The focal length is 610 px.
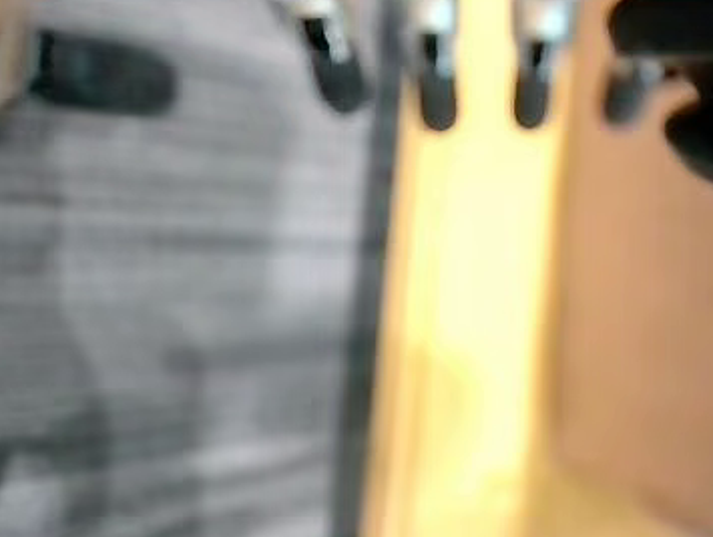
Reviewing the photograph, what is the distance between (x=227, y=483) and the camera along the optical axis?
0.66 m

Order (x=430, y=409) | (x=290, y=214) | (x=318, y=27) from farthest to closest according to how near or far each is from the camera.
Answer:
1. (x=290, y=214)
2. (x=430, y=409)
3. (x=318, y=27)

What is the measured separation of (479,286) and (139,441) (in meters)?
0.35

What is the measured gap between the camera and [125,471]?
24.10 inches

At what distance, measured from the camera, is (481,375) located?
52.8 cm

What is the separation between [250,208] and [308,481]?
1.017ft

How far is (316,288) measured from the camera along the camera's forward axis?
0.68 metres

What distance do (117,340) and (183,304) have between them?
0.06 m

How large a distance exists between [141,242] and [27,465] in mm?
207

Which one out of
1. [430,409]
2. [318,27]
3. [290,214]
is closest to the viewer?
[318,27]

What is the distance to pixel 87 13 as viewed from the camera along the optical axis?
549 mm

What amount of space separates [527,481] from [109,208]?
1.495 ft

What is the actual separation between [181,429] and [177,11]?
390 millimetres

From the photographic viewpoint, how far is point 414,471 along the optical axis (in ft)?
1.69

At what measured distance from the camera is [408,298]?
510mm

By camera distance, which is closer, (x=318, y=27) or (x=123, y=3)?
(x=318, y=27)

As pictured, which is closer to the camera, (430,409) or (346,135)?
(430,409)

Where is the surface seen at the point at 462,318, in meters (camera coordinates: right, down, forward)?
(0.092, 0.043, 0.512)

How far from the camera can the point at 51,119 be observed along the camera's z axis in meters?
0.55

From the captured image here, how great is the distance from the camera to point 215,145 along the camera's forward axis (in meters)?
0.61

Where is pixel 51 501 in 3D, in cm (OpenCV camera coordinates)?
(-25.7, 20.0, 58.8)

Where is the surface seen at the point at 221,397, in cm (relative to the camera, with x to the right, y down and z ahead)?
(-12.9, 12.8, 64.6)

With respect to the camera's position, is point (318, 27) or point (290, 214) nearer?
point (318, 27)
